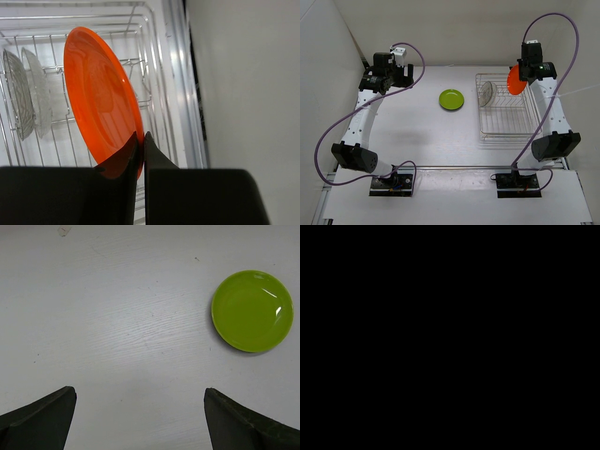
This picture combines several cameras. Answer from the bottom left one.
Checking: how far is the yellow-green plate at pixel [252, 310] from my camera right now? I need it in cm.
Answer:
43.7 centimetres or so.
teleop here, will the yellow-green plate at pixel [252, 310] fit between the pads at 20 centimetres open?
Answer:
yes
